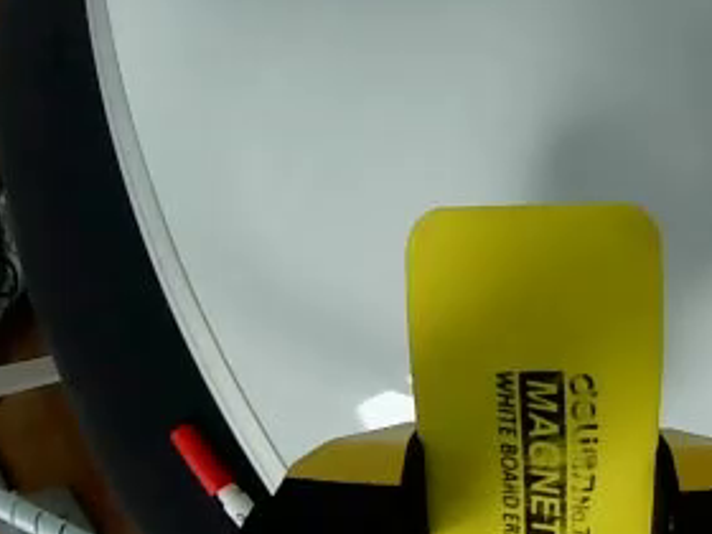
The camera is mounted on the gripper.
### If I'm looking through this camera, how far away is pixel (512, 489)?
Approx. 9cm.

### Pixel (540, 392) — depth?
Approx. 9cm.

### Work out how far pixel (113, 273) is from the camera's viewpoint.
Approx. 28cm.

### How far apart, point to point, are pixel (540, 392) and pixel (512, 489)?
Approx. 2cm.

### Looking at this photo, what's the depth of pixel (344, 415)?
Approx. 23cm.

### Find the distance between pixel (423, 130) and the camera.
Approx. 21cm.

### What's the range from the camera to pixel (443, 275)?
Approx. 9cm.

